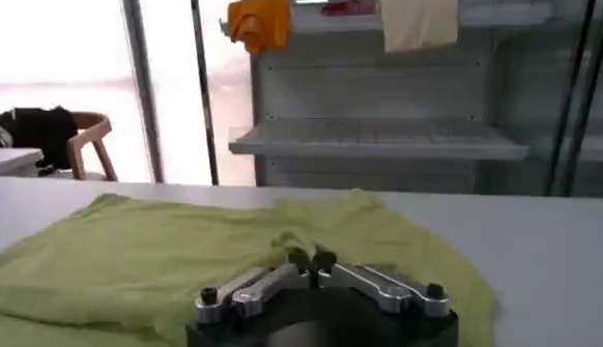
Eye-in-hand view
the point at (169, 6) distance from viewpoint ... 164 cm
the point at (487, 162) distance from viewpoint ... 130 cm
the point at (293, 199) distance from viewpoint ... 51 cm
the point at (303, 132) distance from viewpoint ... 122 cm
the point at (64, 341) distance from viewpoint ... 26 cm
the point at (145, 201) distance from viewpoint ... 51 cm
